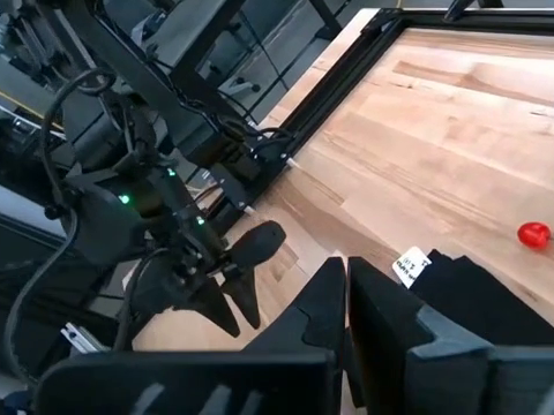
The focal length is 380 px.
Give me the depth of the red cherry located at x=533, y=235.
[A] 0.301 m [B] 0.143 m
A
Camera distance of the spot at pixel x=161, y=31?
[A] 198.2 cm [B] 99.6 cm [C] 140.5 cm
C
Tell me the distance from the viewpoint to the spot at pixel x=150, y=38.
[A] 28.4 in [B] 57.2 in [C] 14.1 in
B
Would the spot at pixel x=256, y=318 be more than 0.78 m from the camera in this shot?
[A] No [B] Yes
A
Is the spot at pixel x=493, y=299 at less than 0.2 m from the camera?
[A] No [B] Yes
A
